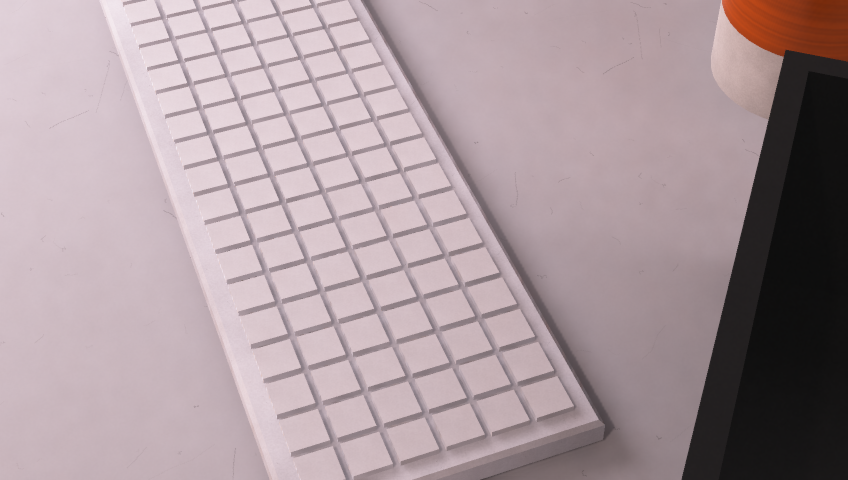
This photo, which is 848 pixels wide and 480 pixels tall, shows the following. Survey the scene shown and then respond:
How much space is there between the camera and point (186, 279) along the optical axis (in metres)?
0.619

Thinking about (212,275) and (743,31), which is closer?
(212,275)

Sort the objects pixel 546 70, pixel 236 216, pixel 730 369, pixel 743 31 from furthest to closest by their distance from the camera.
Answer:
1. pixel 546 70
2. pixel 743 31
3. pixel 236 216
4. pixel 730 369

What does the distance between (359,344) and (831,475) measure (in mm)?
194

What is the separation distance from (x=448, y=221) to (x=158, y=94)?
0.165m

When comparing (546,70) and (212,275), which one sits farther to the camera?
(546,70)

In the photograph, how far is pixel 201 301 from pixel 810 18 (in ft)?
1.002

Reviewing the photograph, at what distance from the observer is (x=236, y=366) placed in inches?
22.35

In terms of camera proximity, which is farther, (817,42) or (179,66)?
(179,66)

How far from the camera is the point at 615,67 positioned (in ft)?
2.352

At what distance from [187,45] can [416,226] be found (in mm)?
173

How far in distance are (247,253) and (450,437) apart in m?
0.131

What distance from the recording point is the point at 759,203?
48.0 cm

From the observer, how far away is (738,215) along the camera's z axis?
643 mm

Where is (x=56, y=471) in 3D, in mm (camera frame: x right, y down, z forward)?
(-145, 92, 549)

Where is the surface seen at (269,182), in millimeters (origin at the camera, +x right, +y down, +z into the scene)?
(-71, -26, 636)

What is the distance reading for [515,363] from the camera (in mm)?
563

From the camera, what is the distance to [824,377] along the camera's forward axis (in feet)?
1.886

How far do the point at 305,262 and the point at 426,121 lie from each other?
10.6 centimetres

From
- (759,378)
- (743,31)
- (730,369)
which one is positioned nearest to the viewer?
(730,369)

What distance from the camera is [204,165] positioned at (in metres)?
0.644

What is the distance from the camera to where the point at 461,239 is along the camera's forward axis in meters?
0.611

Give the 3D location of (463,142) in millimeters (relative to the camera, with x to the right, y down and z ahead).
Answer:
(19, -48, 679)
